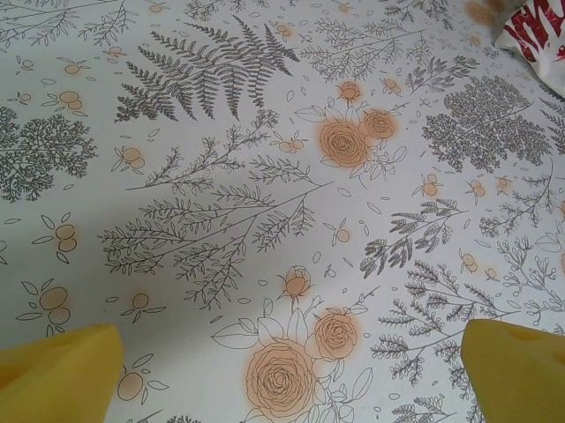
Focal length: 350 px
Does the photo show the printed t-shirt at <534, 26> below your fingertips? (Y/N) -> N
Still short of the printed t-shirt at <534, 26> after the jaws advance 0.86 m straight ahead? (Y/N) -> N
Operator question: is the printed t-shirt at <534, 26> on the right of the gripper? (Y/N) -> Y
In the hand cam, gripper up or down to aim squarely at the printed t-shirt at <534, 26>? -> up
